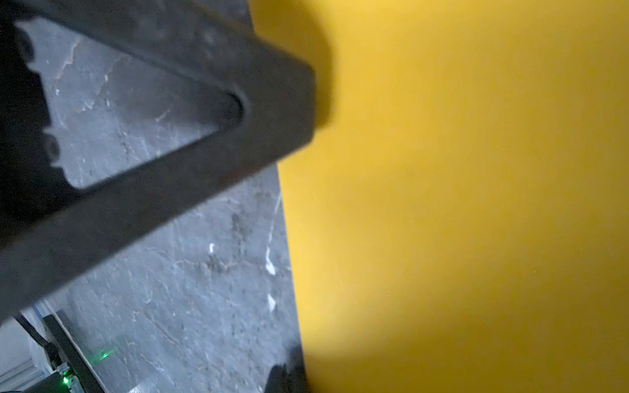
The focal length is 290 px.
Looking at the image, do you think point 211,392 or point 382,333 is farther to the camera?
point 211,392

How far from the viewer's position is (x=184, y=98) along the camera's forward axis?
0.302 ft

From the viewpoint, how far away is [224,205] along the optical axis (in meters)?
0.09

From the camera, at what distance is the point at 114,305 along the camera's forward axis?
18.0 cm

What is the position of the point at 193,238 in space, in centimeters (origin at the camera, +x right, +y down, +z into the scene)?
(-4.7, 1.5, 10.8)

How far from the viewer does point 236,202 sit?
0.09 m

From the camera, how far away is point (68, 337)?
0.30 meters

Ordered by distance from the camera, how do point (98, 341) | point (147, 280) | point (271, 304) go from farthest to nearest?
point (98, 341) → point (147, 280) → point (271, 304)

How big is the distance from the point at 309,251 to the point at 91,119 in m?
0.13

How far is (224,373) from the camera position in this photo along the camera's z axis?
4.67 inches

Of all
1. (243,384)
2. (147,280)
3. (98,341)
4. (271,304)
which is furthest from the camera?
(98,341)

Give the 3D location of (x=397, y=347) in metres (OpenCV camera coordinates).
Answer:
(0.020, 0.035, 0.071)

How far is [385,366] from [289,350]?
3.3 cm

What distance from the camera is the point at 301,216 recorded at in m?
0.08

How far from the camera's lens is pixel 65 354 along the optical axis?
287 millimetres

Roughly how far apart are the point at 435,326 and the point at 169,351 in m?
0.14

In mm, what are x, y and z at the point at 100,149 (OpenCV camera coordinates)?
(-105, -22, 135)

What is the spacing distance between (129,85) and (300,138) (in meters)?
0.09

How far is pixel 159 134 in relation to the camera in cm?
10.4

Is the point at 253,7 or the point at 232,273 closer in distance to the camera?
the point at 253,7

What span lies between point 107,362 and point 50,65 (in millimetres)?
217

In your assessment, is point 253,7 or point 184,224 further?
point 184,224
